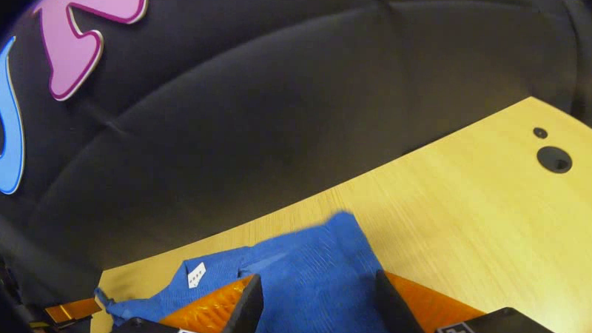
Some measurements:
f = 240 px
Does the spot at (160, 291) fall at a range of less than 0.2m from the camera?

no

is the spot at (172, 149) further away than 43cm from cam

no

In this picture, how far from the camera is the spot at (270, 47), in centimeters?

19.9cm

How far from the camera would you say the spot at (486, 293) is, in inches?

4.8in

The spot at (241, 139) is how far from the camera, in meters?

0.265m

